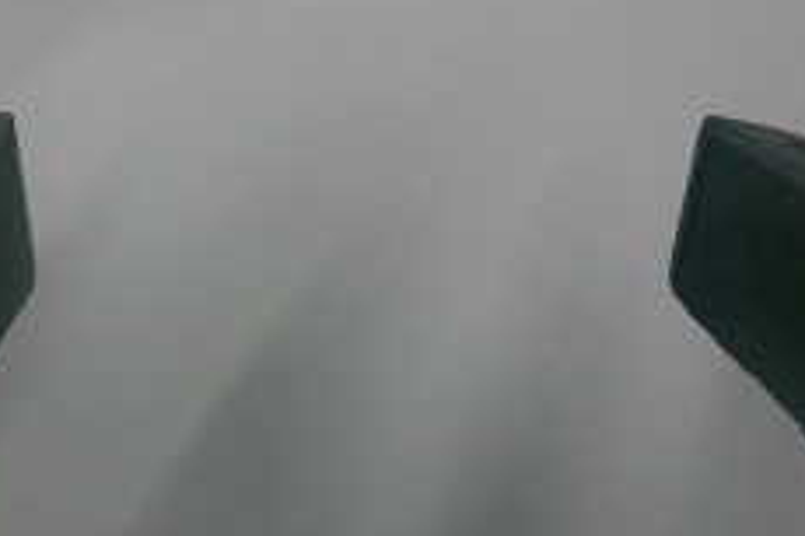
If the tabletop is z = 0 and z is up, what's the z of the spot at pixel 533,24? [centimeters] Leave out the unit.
0.0
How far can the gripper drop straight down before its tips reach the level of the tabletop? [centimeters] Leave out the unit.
4.2
